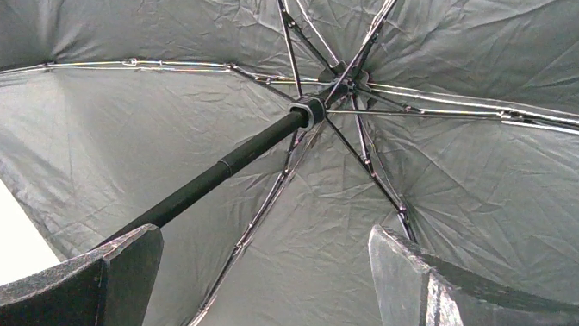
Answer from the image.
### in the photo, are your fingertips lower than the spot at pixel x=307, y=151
yes

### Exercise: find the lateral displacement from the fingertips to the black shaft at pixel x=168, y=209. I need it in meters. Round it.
0.04 to the left

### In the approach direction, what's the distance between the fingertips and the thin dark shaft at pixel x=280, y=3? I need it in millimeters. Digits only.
191

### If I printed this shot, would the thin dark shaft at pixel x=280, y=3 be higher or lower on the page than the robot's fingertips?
higher

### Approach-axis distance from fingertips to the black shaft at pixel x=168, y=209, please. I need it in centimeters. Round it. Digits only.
2

